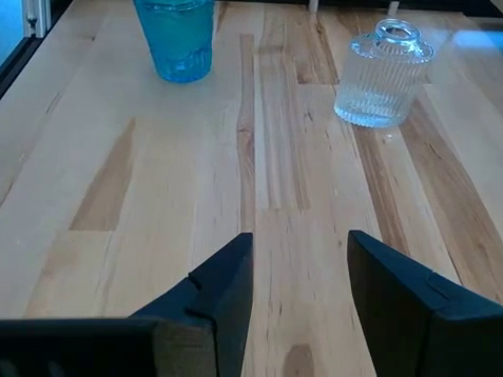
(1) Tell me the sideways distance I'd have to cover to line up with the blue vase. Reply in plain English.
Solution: 88 mm to the left to line up with the blue vase.
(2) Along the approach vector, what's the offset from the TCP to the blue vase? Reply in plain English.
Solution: About 219 mm.
